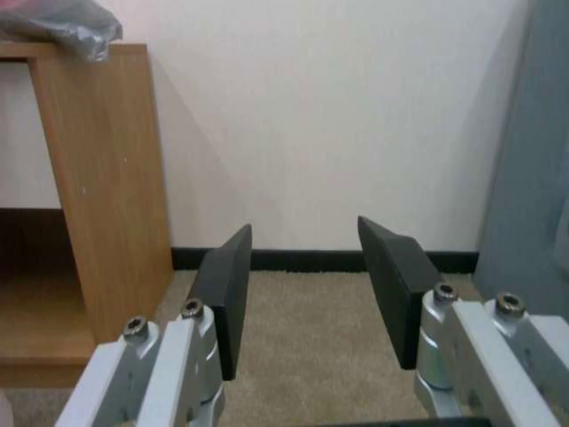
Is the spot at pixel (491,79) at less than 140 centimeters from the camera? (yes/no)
yes
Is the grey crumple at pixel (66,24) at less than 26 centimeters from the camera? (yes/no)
no
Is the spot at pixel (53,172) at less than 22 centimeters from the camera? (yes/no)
no
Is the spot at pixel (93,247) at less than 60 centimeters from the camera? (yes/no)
yes
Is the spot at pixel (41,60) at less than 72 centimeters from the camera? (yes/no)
yes
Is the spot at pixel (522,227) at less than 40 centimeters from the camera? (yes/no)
no
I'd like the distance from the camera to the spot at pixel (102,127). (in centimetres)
49 centimeters
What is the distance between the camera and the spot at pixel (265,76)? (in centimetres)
66 centimeters
